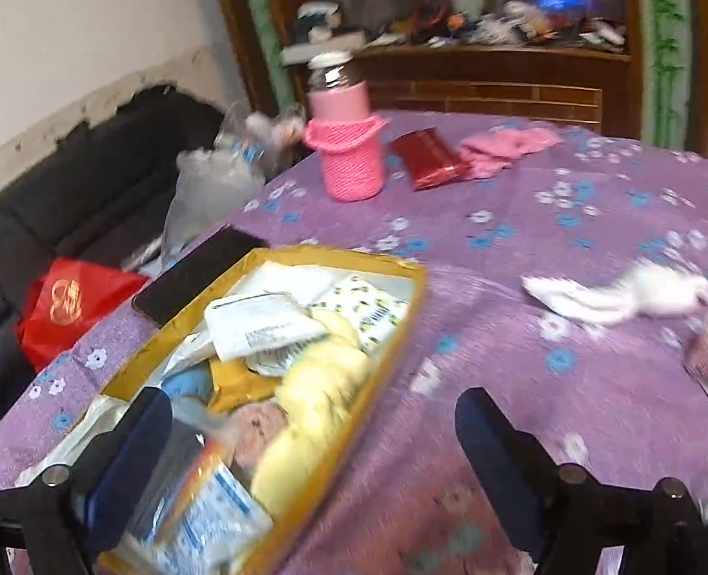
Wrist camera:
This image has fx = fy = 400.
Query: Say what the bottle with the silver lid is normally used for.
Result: holding drinks
Query: Please estimate how far the yellow box at [384, 357] lies from the red pouch at [429, 160].
Result: 35.0 centimetres
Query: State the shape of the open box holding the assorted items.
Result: rectangular
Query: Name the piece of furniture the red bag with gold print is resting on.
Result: the black sofa
Query: From where this photo was taken, how far away is the red bag at [71, 299]?
Result: 80.1 centimetres
